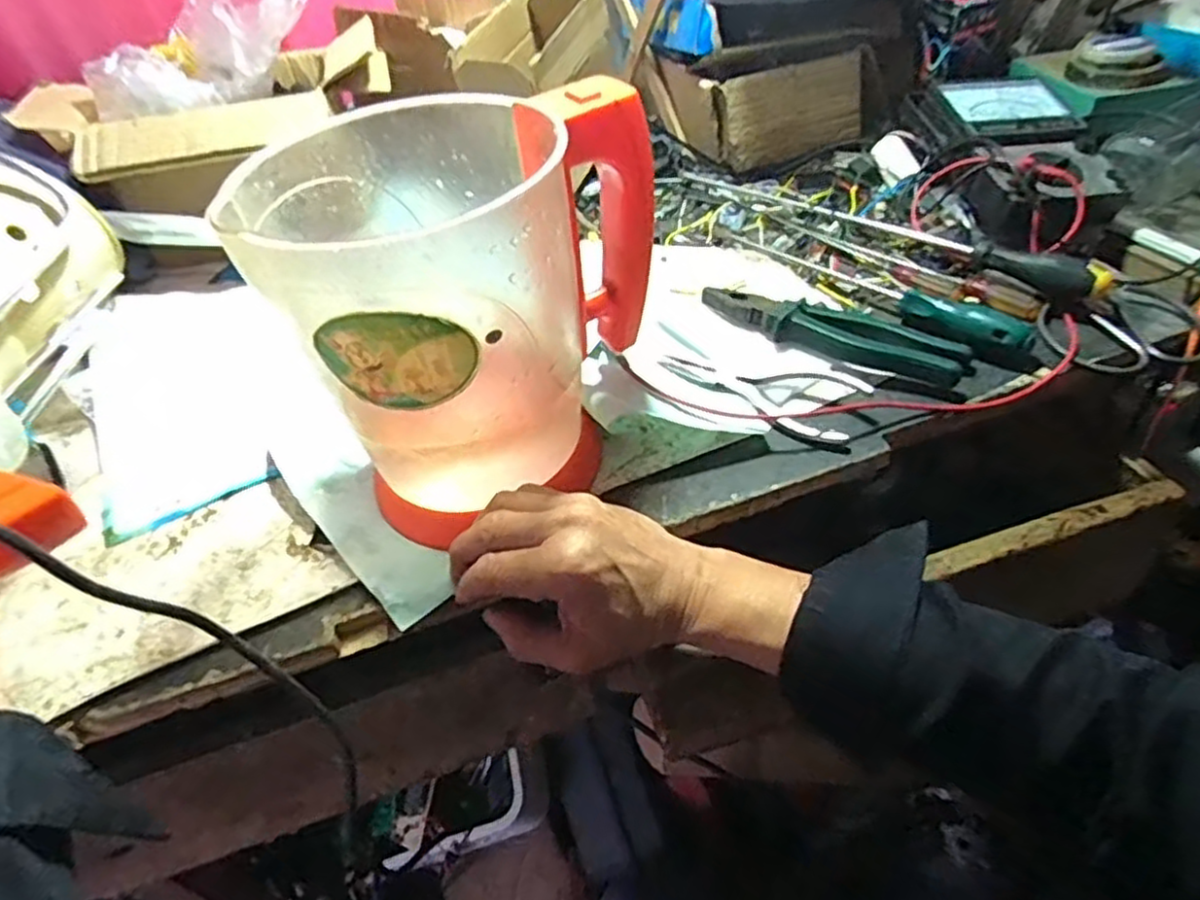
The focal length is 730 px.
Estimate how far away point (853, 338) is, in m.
0.536
